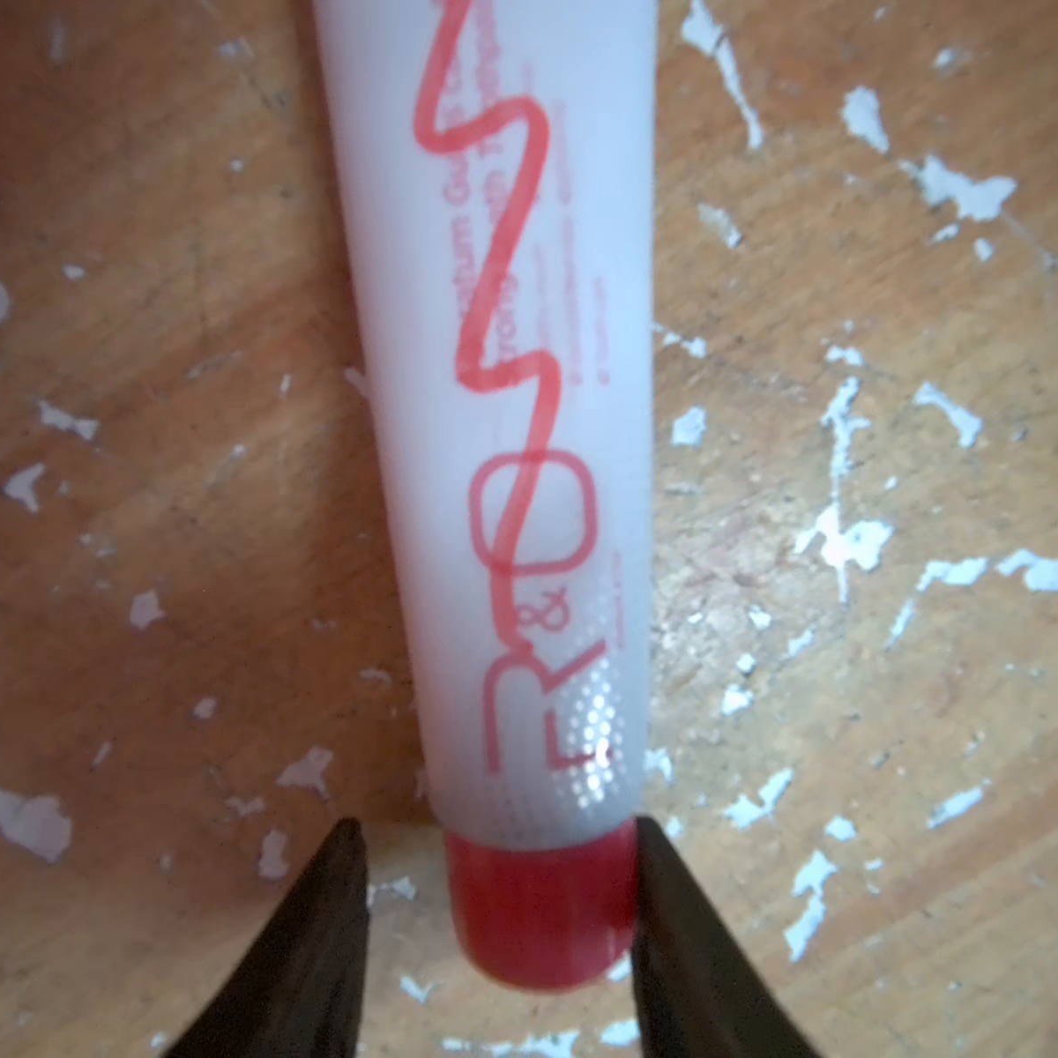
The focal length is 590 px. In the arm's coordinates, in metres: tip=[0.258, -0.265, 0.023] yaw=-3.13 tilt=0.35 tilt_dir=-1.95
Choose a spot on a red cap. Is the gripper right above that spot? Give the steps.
Red cap: pixel (540, 906)
Spot straight below the gripper: (488, 851)
Gap right in the picture ≈ 0.005 m
Gap up in the picture ≈ 0.003 m
Picture right, in the arm's axes = (cos(yaw), sin(yaw)) = (cos(-3.13), sin(-3.13)) = (-1.000, -0.012)
Picture up, in the arm's axes = (-sin(yaw), cos(yaw)) = (0.012, -1.000)
Move = gap right * picture right + gap up * picture up = 0.005 * (-1.000, -0.012) + 0.003 * (0.012, -1.000) = (-0.005, -0.003) m
Target = tip + move = (0.258, -0.265) + (-0.005, -0.003) = (0.253, -0.268) m
Length of the move = sqrt((-0.005)^2 + (-0.003)^2) = 0.006 m
Lined up (within 0.02 m)? 0.006 < 0.02, so yes
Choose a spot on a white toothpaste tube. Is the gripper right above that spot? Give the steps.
White toothpaste tube: pixel (517, 412)
Spot straight below the gripper: (488, 851)
Gap right in the picture ≈ 0.002 m
Gap up in the picture ≈ 0.065 m
Picture right, in the arm's axes = (cos(yaw), sin(yaw)) = (cos(-3.13), sin(-3.13)) = (-1.000, -0.012)
Picture up, in the arm's axes = (-sin(yaw), cos(yaw)) = (0.012, -1.000)
Move = gap right * picture right + gap up * picture up = 0.002 * (-1.000, -0.012) + 0.065 * (0.012, -1.000) = (-0.001, -0.065) m
Target = tip + move = (0.258, -0.265) + (-0.001, -0.065) = (0.257, -0.330) m
Length of the move = sqrt((-0.001)^2 + (-0.065)^2) = 0.065 m
Lined up (within 0.02 m)? 0.065 >= 0.02, so no
